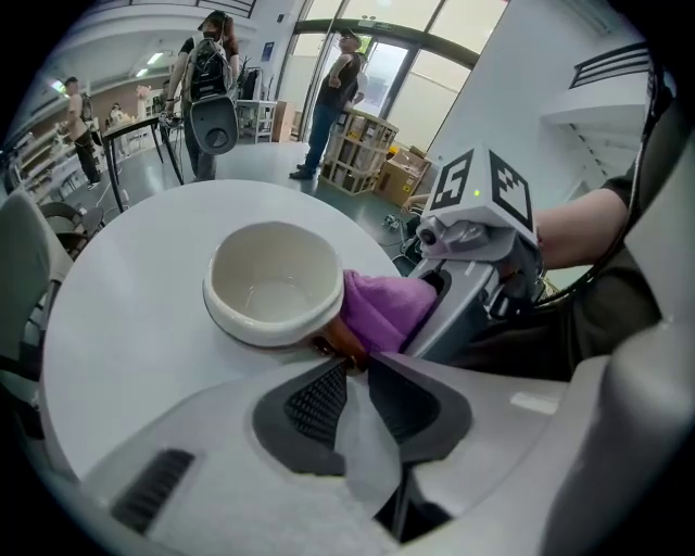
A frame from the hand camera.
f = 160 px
**Question:** Work out whether the point at 291,370 or the point at 273,168 is the more distant one.
**Answer:** point at 273,168

**Question:** depth of the point at 441,229
Answer in centimeters.
**Answer:** 12.5

**Question:** How far is the point at 319,345 from where the picture was taken in centimeters?
**Answer:** 10.6

**Question:** Let me know the depth of the point at 311,394. Answer in centimeters.
**Answer:** 6.9

